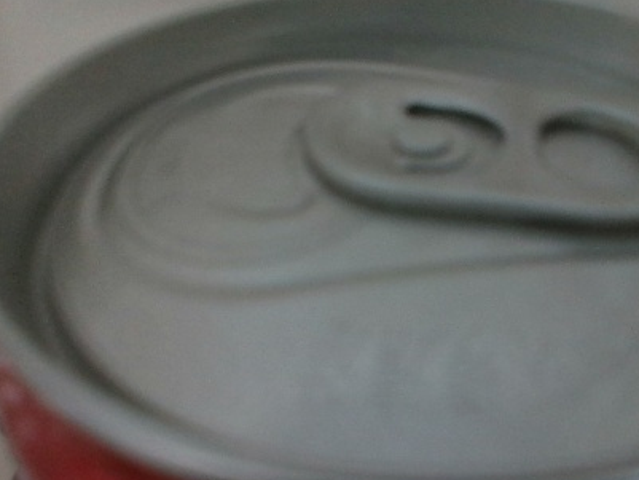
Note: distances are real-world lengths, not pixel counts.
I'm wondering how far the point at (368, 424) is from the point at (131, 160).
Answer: 7.0 centimeters
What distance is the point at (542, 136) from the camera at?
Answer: 14.4 centimeters
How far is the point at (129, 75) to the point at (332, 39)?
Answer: 4.0 centimeters
